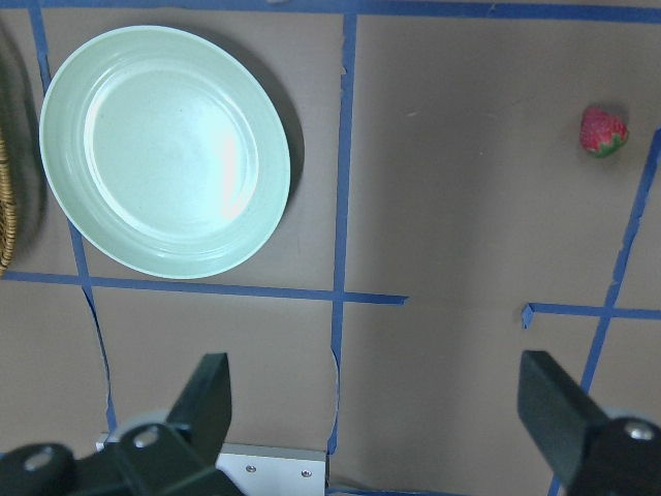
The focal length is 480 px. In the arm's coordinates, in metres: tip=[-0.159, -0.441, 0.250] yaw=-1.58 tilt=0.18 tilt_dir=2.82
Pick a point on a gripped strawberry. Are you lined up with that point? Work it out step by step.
Gripped strawberry: pixel (604, 133)
Where the gripper would land: (376, 179)
Offset right in the image ~ 0.160 m
Offset up in the image ~ 0.039 m
Image right, in the arm's axes = (cos(yaw), sin(yaw)) = (cos(-1.58), sin(-1.58)) = (-0.009, -1.000)
Image up, in the arm's axes = (-sin(yaw), cos(yaw)) = (1.000, -0.009)
Move = offset right * image right + offset up * image up = 0.160 * (-0.009, -1.000) + 0.039 * (1.000, -0.009) = (0.038, -0.160) m
Target = tip + move = (-0.159, -0.441) + (0.038, -0.160) = (-0.121, -0.601) m
Distance to move = sqrt(0.038**2 + (-0.160)**2) = 0.164 m
Lined up (within 0.02 m)? 0.164 >= 0.02, so no
